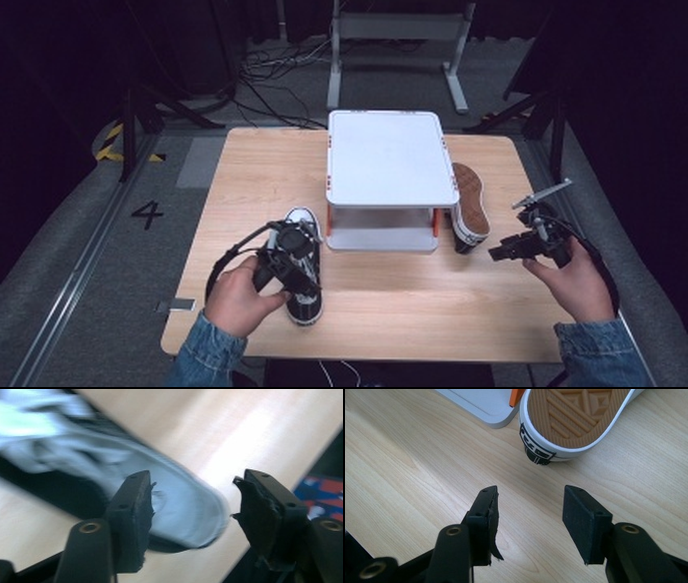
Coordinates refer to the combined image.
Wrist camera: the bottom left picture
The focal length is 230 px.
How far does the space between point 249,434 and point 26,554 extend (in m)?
0.218

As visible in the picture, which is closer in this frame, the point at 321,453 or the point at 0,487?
the point at 0,487

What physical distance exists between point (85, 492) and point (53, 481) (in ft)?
0.082

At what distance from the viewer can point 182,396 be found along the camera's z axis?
20.2cm

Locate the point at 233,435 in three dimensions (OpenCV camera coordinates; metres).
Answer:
(0.057, -0.047, 0.209)

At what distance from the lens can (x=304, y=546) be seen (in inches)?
2.94

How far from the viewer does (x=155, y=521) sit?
0.633 ft

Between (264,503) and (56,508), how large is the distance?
16.4 centimetres

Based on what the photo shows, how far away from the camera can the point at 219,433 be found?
20.7 centimetres

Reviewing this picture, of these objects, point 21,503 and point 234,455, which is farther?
point 234,455

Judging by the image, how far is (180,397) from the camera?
0.662 feet

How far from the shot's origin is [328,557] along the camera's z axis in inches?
2.31

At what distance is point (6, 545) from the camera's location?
18.2 centimetres

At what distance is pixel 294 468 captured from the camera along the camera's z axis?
0.718 ft

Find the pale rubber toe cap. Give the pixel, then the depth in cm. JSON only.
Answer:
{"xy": [191, 510], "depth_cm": 19.7}

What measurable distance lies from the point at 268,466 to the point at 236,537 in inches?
2.95

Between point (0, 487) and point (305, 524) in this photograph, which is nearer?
point (305, 524)

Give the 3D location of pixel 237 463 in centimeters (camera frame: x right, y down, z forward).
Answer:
(6.2, -2.1, 21.0)
